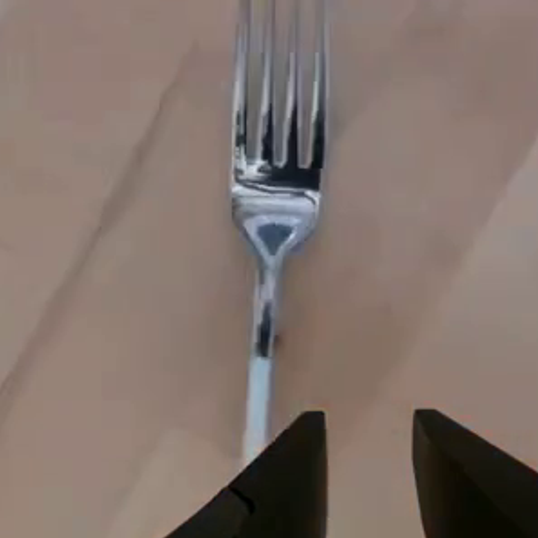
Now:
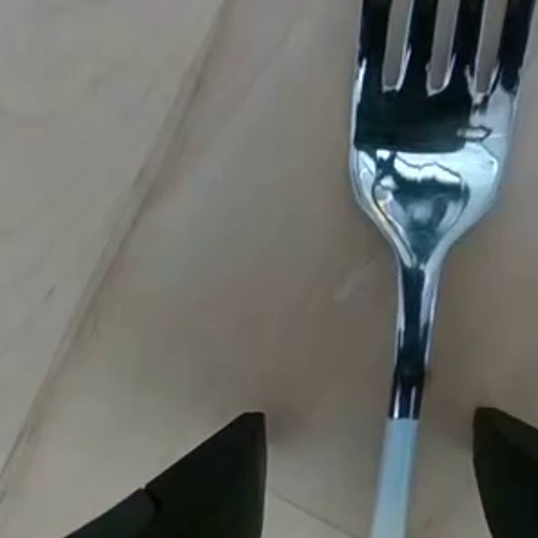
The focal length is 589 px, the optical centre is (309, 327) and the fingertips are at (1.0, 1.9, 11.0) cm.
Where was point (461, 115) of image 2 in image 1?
[292, 178]
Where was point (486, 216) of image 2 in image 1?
[311, 235]
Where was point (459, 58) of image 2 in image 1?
[290, 148]
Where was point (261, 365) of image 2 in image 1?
[171, 329]
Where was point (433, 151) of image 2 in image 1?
[278, 194]
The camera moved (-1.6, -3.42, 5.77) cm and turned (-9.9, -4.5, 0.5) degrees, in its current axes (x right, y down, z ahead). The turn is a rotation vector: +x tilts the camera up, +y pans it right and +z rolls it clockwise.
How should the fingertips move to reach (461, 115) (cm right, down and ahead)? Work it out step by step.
In image 1: (292, 178)
Lens distortion: small
Without the rotation = (292, 178) rotated by (9.9, 4.5, -0.5) degrees = (337, 63)
Disparity in x = 337 - 461 = -124 px
Pixels from centre = 337 - 309 = 28 px
Depth = (focal length * move right - pixels from centre * move ahead) / disparity = (589 * (-1.6) - 28 * 5.77) / (-124) = (-942.4 - 161.56) / (-124) = -1103.96 / (-124) = 8.9 cm
Right of the camera = (x - centre x) * depth / focal length = (461 - 309) * 8.9 / 589 = 2.3 cm
Down from the camera = (y - centre y) * depth / focal length = (115 - 327) * 8.9 / 589 = -3.2 cm
Offset = (right, down, depth) - fingertips = (2.3, -3.2, 8.9) - (1.0, 1.9, 11.0) = (1.3, -5.1, -2.1) cm
Would closing now pinch that exact spot? no
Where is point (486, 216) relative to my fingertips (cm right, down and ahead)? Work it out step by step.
In image 1: (311, 235)
Lens distortion: small
Without the rotation = (311, 235) rotated by (9.9, 4.5, -0.5) degrees = (357, 126)
Disparity in x = 357 - 486 = -129 px
Pixels from centre = 357 - 309 = 48 px
Depth = (focal length * move right - pixels from centre * move ahead) / disparity = (589 * (-1.6) - 48 * 5.77) / (-129) = (-942.4 - 276.96) / (-129) = -1219.36 / (-129) = 9.5 cm
Right of the camera = (x - centre x) * depth / focal length = (486 - 309) * 9.5 / 589 = 2.9 cm
Down from the camera = (y - centre y) * depth / focal length = (216 - 327) * 9.5 / 589 = -1.8 cm
Offset = (right, down, depth) - fingertips = (2.9, -1.8, 9.5) - (1.0, 1.9, 11.0) = (1.9, -3.7, -1.5) cm
Would closing now pinch that exact spot? no
